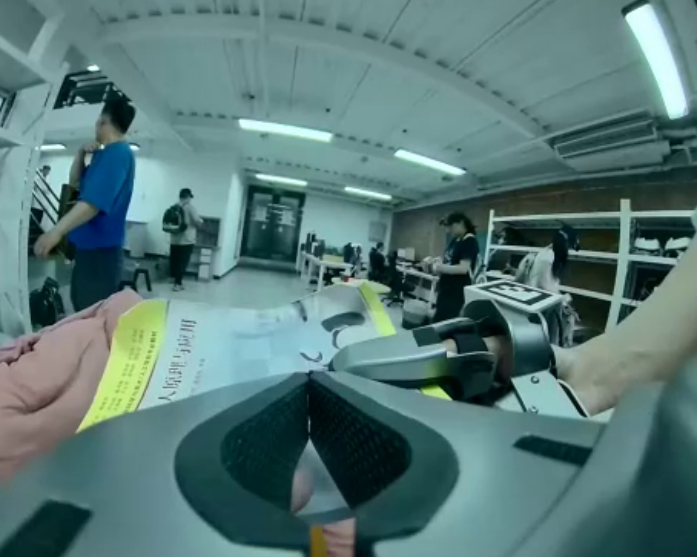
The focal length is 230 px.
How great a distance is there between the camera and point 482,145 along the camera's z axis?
309.9 centimetres

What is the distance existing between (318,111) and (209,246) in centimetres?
318.2

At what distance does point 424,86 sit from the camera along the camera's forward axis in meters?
2.06

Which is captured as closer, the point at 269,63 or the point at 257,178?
the point at 269,63

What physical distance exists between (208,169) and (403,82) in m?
3.81

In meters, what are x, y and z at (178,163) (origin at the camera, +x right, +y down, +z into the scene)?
(-3.331, -2.294, 3.529)

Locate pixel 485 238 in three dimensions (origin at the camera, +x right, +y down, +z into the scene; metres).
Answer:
(2.479, -0.671, 3.945)

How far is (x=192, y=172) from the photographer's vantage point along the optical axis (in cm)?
366.2

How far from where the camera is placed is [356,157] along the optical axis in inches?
167.55

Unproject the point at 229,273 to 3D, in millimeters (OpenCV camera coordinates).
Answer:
(-2743, -75, 4933)

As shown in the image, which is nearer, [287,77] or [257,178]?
[287,77]

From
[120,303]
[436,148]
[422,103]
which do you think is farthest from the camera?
[436,148]

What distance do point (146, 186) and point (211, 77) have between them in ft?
9.62

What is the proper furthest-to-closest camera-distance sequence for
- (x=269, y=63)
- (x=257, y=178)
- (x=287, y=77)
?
(x=257, y=178), (x=287, y=77), (x=269, y=63)

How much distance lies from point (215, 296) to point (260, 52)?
3334 mm

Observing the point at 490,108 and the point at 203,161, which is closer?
the point at 490,108

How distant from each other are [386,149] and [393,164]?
667 millimetres

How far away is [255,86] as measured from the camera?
7.108 feet

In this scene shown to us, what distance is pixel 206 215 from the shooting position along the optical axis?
3.94 m

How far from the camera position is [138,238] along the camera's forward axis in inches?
135.89

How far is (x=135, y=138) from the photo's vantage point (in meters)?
3.05

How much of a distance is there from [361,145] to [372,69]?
1.76m

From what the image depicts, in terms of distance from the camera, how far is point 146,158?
325.8cm
